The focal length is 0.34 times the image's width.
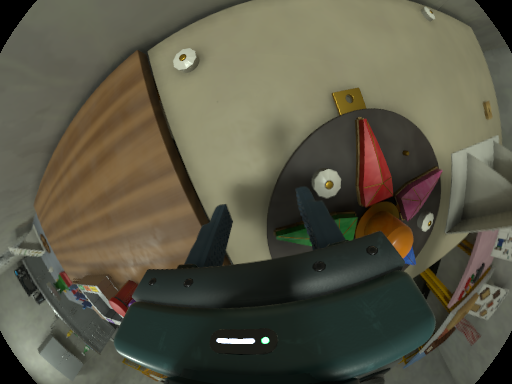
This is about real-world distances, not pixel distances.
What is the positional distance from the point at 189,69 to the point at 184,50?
0.03 metres

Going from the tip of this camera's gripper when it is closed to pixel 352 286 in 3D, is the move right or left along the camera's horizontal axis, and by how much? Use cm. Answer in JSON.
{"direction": "right", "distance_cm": 2.4}

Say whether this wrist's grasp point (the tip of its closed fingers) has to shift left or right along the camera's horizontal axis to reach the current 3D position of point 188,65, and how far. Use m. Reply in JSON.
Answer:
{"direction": "left", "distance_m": 0.097}

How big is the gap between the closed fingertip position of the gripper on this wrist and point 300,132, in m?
0.12

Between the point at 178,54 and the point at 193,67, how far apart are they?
32mm

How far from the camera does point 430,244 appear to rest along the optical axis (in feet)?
0.81

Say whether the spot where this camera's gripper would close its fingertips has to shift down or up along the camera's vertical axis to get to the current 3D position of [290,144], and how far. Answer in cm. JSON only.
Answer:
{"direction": "up", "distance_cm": 7.4}

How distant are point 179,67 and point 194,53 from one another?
0.03 metres

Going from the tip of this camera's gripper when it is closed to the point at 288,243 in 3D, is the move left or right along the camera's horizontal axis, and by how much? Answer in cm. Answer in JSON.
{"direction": "right", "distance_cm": 4.2}

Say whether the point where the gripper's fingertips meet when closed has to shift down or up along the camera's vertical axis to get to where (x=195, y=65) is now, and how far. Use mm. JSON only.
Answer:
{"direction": "up", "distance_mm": 189}

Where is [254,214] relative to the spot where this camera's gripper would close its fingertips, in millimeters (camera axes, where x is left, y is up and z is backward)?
(8, -20, -100)

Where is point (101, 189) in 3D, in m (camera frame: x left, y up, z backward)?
(0.292, 0.005, -0.241)

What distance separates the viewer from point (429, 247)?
0.823 feet

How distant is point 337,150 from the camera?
204mm

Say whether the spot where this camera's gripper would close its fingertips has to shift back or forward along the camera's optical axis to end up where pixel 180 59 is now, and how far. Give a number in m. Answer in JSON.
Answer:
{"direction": "forward", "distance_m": 0.022}

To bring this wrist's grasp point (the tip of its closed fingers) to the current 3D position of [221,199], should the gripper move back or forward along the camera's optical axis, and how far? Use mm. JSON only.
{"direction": "forward", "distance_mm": 97}

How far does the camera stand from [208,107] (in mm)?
213

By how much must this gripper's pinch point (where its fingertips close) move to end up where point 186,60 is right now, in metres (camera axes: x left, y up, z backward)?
(0.099, 0.189, -0.025)

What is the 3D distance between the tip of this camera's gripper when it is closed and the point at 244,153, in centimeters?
10.1

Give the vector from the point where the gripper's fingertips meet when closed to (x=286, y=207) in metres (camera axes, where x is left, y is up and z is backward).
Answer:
(-0.035, -0.009, -0.078)
